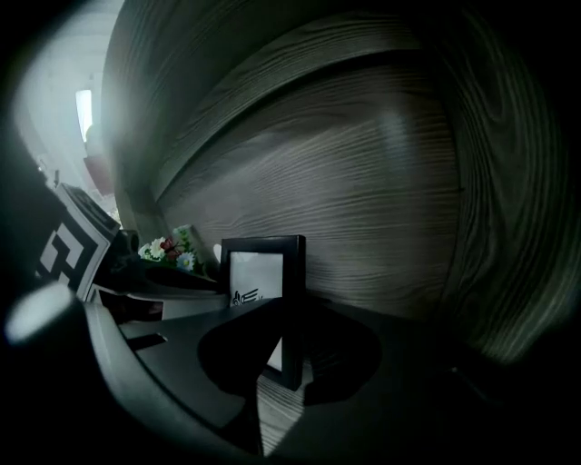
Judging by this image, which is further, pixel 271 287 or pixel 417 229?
pixel 271 287

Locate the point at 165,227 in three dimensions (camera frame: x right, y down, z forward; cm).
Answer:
(-40.0, -0.6, 34.6)

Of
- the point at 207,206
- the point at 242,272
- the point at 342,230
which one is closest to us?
the point at 342,230

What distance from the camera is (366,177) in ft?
0.30

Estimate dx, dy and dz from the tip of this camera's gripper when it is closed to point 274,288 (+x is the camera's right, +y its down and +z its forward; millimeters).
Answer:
(-8, 2, 14)

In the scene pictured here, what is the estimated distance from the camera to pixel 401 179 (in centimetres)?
8.0

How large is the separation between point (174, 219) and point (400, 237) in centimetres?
43.2

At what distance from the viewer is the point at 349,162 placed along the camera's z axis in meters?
0.09

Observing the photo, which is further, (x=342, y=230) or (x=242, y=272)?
(x=242, y=272)

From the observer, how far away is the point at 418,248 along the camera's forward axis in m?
0.09

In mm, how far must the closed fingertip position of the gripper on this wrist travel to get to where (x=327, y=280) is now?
56

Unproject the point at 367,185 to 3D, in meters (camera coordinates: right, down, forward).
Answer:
(0.058, -0.033, 0.094)

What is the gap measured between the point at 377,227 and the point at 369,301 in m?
0.08

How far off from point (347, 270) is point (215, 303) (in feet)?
0.46

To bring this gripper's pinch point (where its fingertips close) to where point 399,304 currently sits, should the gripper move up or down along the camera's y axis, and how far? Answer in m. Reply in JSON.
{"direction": "down", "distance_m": 0.024}

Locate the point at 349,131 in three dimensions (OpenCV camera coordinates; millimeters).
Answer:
(44, -74, 86)

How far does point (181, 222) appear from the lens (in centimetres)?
27.0

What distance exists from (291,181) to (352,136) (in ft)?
0.21

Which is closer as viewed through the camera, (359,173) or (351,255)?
(359,173)

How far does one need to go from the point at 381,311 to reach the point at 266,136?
215 millimetres

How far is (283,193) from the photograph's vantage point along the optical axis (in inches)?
5.09

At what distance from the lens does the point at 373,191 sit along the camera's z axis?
9.3 cm

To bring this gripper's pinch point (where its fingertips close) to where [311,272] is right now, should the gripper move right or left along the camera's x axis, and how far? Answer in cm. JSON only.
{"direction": "right", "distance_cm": 3.0}

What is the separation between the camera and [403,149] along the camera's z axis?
7.2 centimetres

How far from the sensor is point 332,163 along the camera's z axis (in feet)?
0.33

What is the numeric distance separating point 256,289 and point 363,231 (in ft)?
0.38

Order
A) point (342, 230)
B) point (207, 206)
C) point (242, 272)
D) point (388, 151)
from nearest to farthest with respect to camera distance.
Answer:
point (388, 151), point (342, 230), point (242, 272), point (207, 206)
